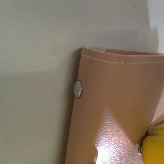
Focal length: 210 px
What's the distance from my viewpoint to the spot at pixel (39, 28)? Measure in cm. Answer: about 6.9 cm
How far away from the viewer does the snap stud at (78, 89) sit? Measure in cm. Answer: about 8.0 cm
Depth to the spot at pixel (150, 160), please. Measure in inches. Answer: about 3.9 in
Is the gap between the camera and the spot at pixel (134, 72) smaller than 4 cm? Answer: nope
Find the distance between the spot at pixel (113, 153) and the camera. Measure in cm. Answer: about 9.3 cm
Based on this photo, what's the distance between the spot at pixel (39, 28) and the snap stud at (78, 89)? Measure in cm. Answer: about 2.6 cm
